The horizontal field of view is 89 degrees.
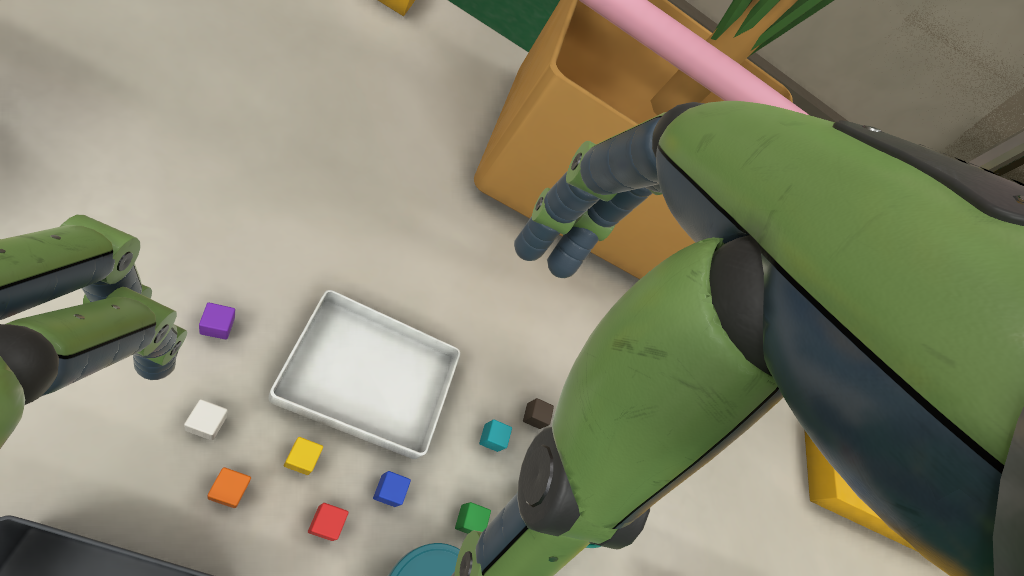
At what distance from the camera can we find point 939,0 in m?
2.90

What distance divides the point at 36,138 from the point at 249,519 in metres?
0.47

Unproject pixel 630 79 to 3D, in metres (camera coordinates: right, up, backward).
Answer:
(0.215, 0.379, -0.955)

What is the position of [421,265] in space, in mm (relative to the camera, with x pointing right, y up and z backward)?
(-125, 31, -726)

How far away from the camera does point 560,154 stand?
27.88 inches

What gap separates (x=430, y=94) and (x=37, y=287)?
0.82 m

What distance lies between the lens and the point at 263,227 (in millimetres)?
647

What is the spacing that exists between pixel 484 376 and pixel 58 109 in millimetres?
586

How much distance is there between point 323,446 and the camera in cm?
57.1

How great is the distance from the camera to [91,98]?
2.034 ft

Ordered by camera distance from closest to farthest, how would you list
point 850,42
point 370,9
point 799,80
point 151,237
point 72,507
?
point 72,507 < point 151,237 < point 370,9 < point 850,42 < point 799,80

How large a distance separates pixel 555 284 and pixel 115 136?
1.956ft

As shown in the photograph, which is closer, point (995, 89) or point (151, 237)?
point (151, 237)

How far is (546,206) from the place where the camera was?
201 millimetres

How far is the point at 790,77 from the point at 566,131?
3466mm

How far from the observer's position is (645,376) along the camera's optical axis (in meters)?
0.08

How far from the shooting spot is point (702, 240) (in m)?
0.09

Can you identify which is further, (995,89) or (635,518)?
(995,89)

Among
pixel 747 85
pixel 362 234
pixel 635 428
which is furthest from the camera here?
pixel 362 234

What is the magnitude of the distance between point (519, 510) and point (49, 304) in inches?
23.99

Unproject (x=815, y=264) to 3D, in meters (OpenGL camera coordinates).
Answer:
(0.037, 0.003, -0.064)

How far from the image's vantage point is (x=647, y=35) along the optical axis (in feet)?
1.80

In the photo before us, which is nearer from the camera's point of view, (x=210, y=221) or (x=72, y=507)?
(x=72, y=507)
